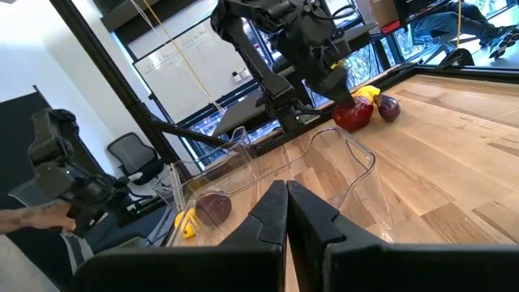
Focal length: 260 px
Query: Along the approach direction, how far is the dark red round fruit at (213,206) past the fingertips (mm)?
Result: 353mm
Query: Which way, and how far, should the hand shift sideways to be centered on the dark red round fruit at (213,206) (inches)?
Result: left: 4.4in
